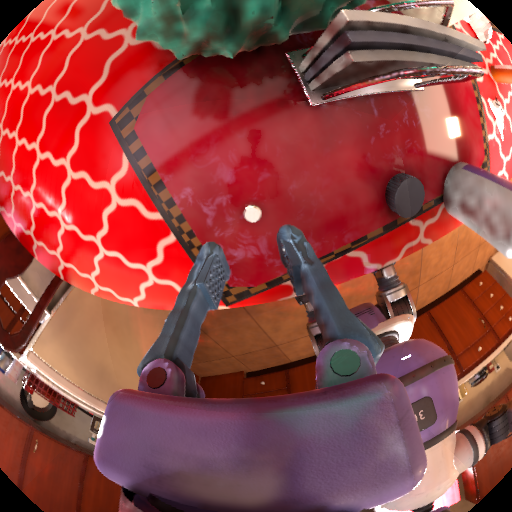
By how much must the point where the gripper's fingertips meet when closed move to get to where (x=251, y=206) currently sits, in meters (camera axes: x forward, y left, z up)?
(0.055, 0.002, 0.046)

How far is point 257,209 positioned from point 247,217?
0.01m

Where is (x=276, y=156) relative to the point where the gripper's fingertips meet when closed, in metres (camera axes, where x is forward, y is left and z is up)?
(0.033, -0.022, 0.090)

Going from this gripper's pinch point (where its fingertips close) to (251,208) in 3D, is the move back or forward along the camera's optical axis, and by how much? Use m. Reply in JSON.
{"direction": "forward", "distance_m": 0.055}

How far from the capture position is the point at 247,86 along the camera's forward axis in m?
0.13

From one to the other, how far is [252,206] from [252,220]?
0.048 ft

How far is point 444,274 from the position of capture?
1.26 m

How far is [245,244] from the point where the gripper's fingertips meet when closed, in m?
0.09

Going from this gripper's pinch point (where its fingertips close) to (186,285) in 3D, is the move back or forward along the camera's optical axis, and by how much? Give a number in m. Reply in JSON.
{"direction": "back", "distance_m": 0.030}

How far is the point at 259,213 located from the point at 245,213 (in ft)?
0.04

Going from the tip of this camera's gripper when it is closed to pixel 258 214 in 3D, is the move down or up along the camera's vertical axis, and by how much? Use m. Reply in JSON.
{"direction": "up", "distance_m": 0.039}

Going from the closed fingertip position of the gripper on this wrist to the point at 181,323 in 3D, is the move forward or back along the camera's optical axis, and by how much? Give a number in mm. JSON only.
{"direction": "back", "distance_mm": 53}

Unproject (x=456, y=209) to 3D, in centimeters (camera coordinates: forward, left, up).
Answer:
(15.7, -25.3, 5.9)

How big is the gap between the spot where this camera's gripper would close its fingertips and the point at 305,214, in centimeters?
9.4

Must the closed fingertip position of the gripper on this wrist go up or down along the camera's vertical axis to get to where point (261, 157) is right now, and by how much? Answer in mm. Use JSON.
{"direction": "up", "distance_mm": 89}

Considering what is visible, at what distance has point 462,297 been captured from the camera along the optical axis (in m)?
1.18

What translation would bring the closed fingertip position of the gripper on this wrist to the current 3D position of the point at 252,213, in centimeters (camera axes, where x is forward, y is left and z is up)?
(5.8, 0.1, 4.0)

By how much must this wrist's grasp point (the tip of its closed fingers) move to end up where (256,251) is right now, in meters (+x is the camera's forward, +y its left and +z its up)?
(0.090, -0.003, 0.003)

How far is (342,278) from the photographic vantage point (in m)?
0.25

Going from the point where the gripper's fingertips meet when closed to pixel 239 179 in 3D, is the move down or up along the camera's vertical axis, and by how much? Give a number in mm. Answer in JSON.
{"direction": "up", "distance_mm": 71}
